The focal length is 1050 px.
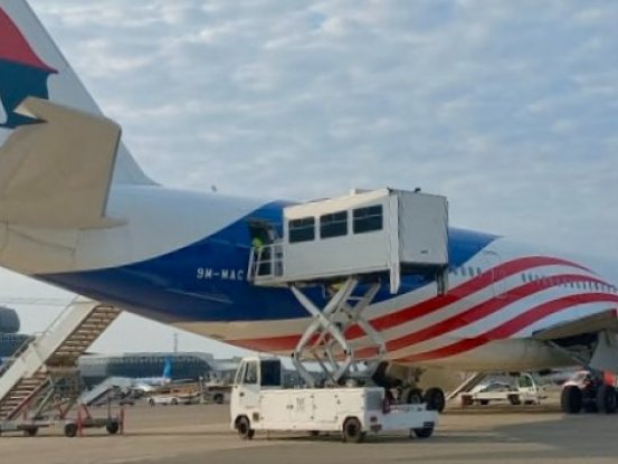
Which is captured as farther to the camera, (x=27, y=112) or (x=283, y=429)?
(x=283, y=429)

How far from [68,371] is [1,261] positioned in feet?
19.2

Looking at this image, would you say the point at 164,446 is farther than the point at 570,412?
No

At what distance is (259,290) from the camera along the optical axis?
19757 mm

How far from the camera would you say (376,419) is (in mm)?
17240

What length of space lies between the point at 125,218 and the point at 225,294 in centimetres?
251

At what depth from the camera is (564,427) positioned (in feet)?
64.2

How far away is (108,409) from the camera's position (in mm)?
23416

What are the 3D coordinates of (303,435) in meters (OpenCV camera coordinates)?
(-0.10, 3.71, 19.17)

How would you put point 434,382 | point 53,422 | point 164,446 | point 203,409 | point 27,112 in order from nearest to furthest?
point 27,112
point 164,446
point 53,422
point 434,382
point 203,409

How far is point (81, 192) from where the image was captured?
15.4 m

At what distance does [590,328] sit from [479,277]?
278 centimetres

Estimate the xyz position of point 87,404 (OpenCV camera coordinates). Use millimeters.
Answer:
(-4953, 3855, 23698)

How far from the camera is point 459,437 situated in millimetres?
17897

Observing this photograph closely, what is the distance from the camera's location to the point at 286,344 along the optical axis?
21.1 m

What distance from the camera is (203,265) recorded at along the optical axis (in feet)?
62.1

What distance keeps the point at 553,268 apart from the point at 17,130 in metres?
16.4

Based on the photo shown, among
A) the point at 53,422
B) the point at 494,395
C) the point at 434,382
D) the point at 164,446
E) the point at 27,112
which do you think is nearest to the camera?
the point at 27,112

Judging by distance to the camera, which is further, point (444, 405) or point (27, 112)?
point (444, 405)

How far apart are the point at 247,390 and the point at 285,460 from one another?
4.75 m

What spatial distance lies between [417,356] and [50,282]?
8.80 meters

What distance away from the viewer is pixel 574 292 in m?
26.2

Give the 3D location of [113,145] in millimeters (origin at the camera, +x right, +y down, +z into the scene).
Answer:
(-2548, -1122, 13782)
